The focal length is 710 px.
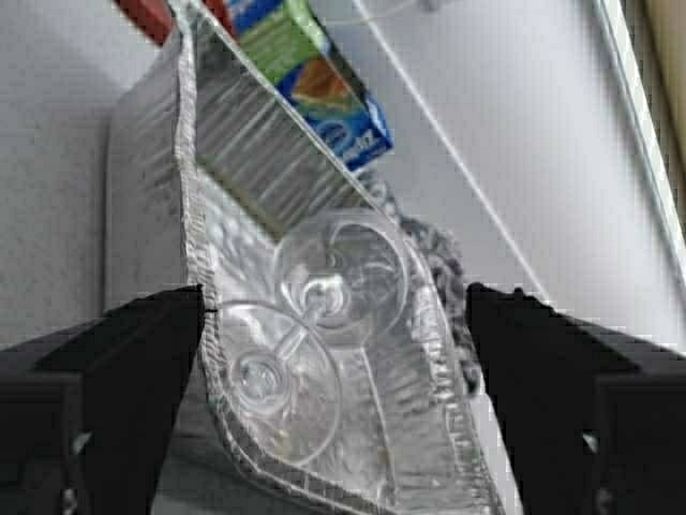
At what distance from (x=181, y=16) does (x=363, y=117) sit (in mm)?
320

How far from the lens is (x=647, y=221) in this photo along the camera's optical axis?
1.011 metres

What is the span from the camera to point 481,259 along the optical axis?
98.6 centimetres

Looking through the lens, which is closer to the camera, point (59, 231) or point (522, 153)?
point (59, 231)

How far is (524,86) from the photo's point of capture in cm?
76.9

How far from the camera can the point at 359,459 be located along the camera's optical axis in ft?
1.278

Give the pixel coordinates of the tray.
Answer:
[215, 182]

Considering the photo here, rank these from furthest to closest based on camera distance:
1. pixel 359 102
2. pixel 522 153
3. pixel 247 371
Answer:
pixel 522 153 → pixel 359 102 → pixel 247 371

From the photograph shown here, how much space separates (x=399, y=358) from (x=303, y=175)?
14.9 cm

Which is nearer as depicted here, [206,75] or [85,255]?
[85,255]

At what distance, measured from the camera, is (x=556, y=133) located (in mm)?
836

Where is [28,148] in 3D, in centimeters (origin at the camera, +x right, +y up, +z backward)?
(-11.7, 4.8, -26.5)

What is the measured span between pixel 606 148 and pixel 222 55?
2.032 feet

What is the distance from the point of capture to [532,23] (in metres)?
0.706

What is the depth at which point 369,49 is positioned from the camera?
68.4 cm

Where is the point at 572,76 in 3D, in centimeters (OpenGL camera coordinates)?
(24.9, 21.7, -77.1)

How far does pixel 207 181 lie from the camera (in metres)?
0.384

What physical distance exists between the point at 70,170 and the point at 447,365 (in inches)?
11.64
